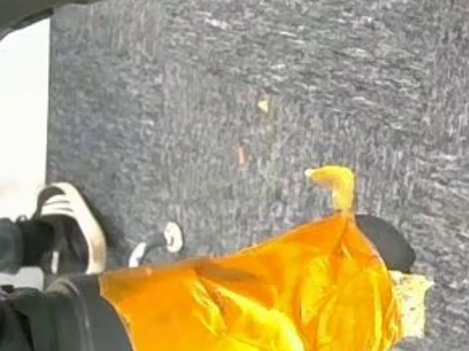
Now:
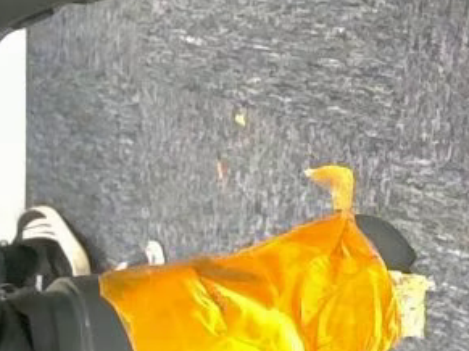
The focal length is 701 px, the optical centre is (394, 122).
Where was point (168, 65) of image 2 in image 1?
[192, 47]
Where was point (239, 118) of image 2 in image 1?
[262, 104]
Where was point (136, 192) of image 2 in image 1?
[156, 173]
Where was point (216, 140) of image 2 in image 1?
[238, 126]
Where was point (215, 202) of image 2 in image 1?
[235, 187]
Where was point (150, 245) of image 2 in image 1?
[169, 226]
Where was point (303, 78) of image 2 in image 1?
[329, 66]
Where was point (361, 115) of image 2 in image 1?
[387, 107]
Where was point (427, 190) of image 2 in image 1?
[452, 186]
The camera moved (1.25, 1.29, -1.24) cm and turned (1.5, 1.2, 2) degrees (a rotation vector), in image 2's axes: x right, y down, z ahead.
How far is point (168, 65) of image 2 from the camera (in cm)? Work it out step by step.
Same point in image 1: (192, 47)
Lens distortion: small
With the camera's turn undone = (192, 47) rotated by (-1.5, -1.2, -2) degrees = (174, 72)
Shift in y = 72 − 65 = 7 px, too small to triangulate
Depth by eye ≈ 100.2 cm
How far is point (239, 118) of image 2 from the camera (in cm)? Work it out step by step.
Same point in image 1: (262, 104)
Lens distortion: small
With the camera's turn undone = (262, 104) rotated by (-1.5, -1.2, -2) degrees = (247, 127)
Shift in y = 127 − 118 = 9 px, too small to triangulate
Depth by eye ≈ 92.9 cm
